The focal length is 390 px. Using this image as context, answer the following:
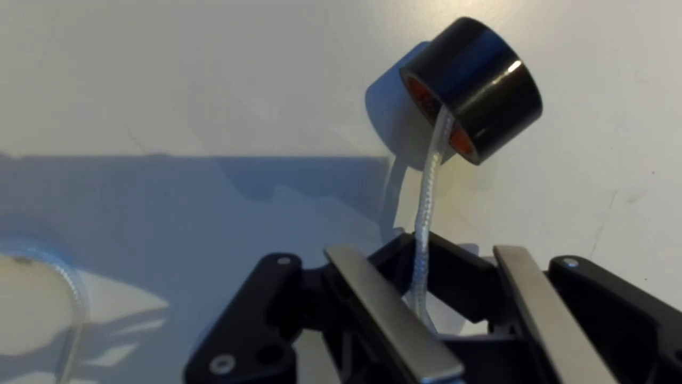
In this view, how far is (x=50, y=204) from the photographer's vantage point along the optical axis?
0.168 metres

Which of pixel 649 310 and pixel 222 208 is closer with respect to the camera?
pixel 649 310

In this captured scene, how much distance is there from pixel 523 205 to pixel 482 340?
10.6cm

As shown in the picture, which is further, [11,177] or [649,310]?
[11,177]

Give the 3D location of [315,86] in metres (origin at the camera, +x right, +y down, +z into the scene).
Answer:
(-0.011, -0.044, 0.160)

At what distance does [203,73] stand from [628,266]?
210 millimetres

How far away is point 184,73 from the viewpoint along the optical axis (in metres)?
0.157

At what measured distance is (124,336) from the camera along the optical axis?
18.4 centimetres

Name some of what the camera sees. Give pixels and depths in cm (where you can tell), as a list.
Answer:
- masking tape [479,85]: 12.3 cm
- whitish lace [428,188]

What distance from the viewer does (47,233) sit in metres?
0.171

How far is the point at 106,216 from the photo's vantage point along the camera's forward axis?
6.70 inches

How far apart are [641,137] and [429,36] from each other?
4.06 inches

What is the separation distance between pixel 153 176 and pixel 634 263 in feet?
0.731

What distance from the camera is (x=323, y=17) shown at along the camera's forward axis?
0.154m

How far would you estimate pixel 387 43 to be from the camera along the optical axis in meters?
0.157

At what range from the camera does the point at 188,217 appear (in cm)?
17.2

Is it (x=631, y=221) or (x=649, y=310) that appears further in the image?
(x=631, y=221)

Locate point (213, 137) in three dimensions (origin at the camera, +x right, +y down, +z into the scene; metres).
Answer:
(-0.054, -0.024, 0.164)
